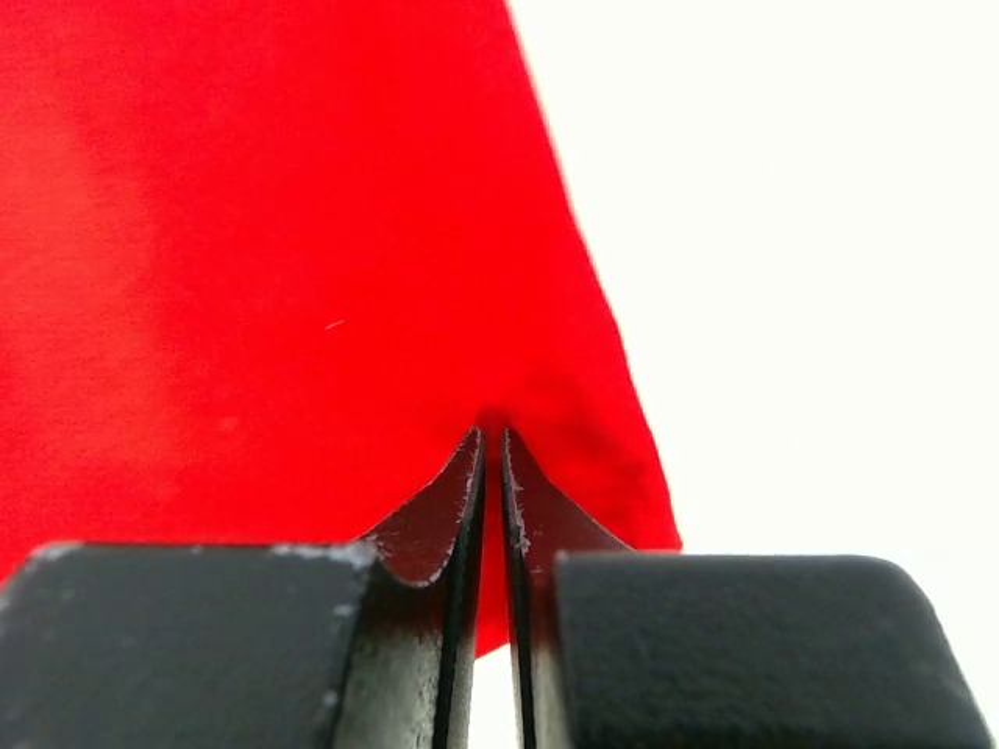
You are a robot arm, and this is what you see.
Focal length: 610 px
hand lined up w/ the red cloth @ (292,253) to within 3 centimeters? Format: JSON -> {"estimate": false}
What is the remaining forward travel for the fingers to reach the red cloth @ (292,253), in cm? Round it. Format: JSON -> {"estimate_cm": 3}
